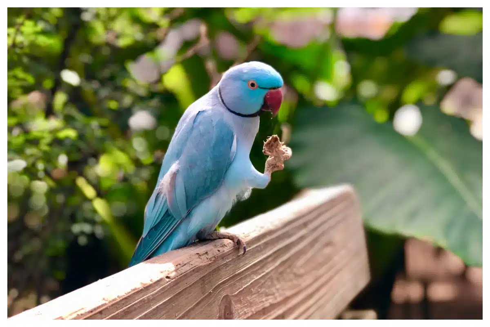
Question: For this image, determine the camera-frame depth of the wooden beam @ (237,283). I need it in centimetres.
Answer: 66.9

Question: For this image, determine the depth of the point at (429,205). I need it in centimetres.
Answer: 101.4

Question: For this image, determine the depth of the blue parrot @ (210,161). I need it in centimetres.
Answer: 69.1

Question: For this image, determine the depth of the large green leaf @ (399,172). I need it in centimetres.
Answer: 105.6

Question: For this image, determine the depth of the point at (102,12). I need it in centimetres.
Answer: 102.5

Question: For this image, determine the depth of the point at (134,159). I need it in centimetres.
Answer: 107.3

